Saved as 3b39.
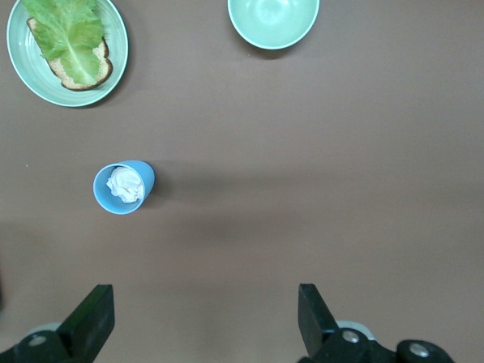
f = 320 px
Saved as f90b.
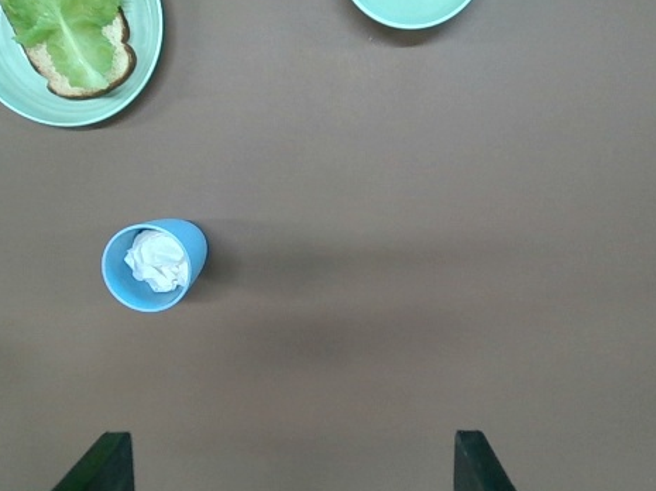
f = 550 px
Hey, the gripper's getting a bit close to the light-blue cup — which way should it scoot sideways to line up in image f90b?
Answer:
left
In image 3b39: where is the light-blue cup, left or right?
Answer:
left
